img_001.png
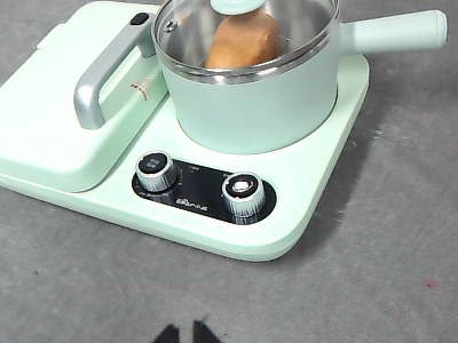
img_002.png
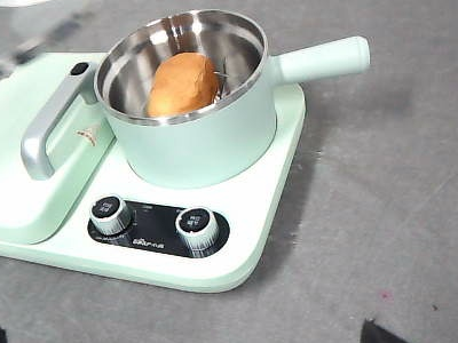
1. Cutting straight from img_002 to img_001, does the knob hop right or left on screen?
right
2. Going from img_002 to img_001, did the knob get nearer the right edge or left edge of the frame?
right edge
